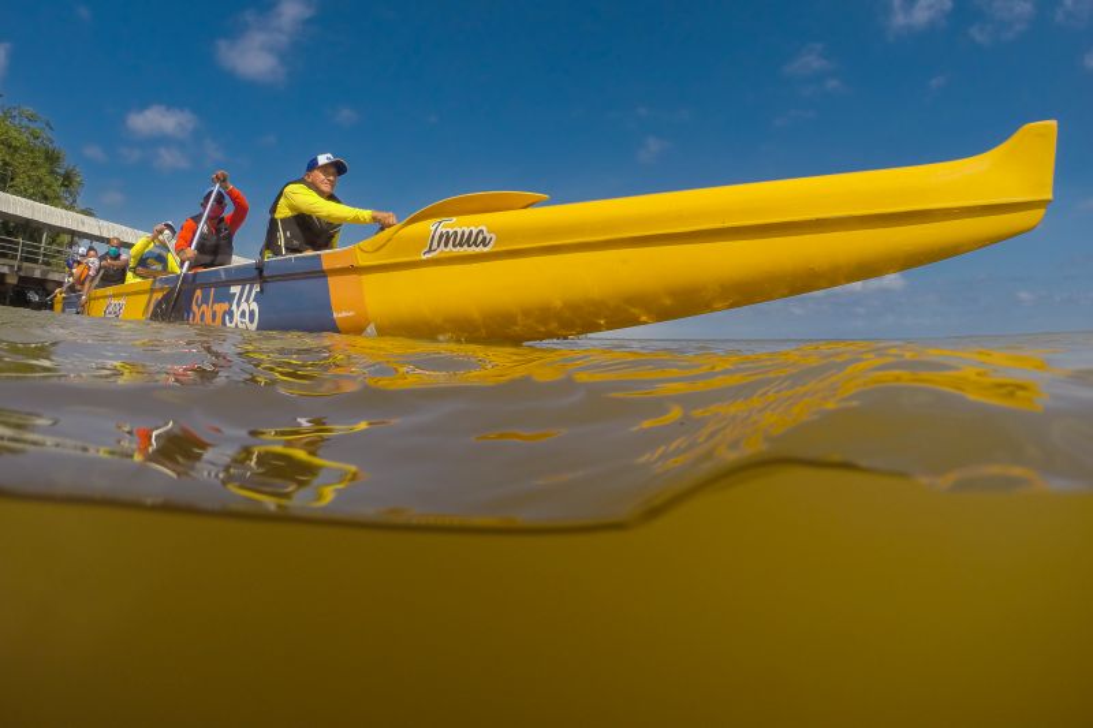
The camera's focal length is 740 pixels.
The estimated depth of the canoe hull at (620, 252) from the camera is 3.96 metres.
